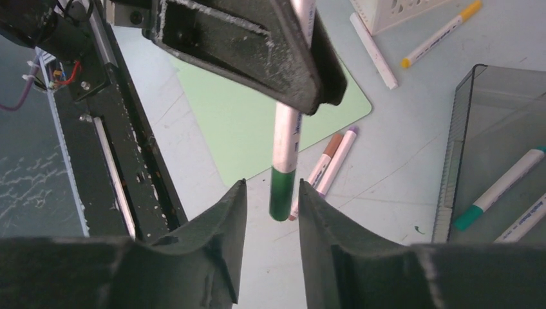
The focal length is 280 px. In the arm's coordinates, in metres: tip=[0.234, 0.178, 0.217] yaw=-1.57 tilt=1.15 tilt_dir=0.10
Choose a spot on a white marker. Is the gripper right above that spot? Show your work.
White marker: pixel (389, 80)
Going straight down, the gripper lands at: (272, 186)
Error right in the picture ≈ 0.106 m
Error up in the picture ≈ 0.158 m
Picture right, in the arm's axes = (cos(yaw), sin(yaw)) = (cos(-1.57), sin(-1.57)) = (0.001, -1.000)
Picture up, in the arm's axes = (-sin(yaw), cos(yaw)) = (1.000, 0.001)
Move = error right × picture right + error up × picture up = 0.106 × (0.001, -1.000) + 0.158 × (1.000, 0.001) = (0.158, -0.106) m
Target = tip + move = (0.234, 0.178) + (0.158, -0.106) = (0.392, 0.072) m
Distance to move = √(0.158² + (-0.106)²) = 0.190 m
Lined up (within 0.02 m)? 0.190 ≥ 0.02, so no
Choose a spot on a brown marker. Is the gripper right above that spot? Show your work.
Brown marker: pixel (328, 152)
Going straight down, the gripper lands at: (272, 186)
Error right in the picture ≈ 0.025 m
Error up in the picture ≈ 0.068 m
Picture right, in the arm's axes = (cos(yaw), sin(yaw)) = (cos(-1.57), sin(-1.57)) = (0.001, -1.000)
Picture up, in the arm's axes = (-sin(yaw), cos(yaw)) = (1.000, 0.001)
Move = error right × picture right + error up × picture up = 0.025 × (0.001, -1.000) + 0.068 × (1.000, 0.001) = (0.068, -0.025) m
Target = tip + move = (0.234, 0.178) + (0.068, -0.025) = (0.302, 0.153) m
Distance to move = √(0.068² + (-0.025)²) = 0.072 m
Lined up (within 0.02 m)? 0.072 ≥ 0.02, so no
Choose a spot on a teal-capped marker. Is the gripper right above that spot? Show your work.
Teal-capped marker: pixel (522, 167)
Going straight down, the gripper lands at: (272, 186)
Error right in the picture ≈ 0.225 m
Error up in the picture ≈ 0.038 m
Picture right, in the arm's axes = (cos(yaw), sin(yaw)) = (cos(-1.57), sin(-1.57)) = (0.001, -1.000)
Picture up, in the arm's axes = (-sin(yaw), cos(yaw)) = (1.000, 0.001)
Move = error right × picture right + error up × picture up = 0.225 × (0.001, -1.000) + 0.038 × (1.000, 0.001) = (0.038, -0.225) m
Target = tip + move = (0.234, 0.178) + (0.038, -0.225) = (0.272, -0.047) m
Distance to move = √(0.038² + (-0.225)²) = 0.228 m
Lined up (within 0.02 m)? 0.228 ≥ 0.02, so no
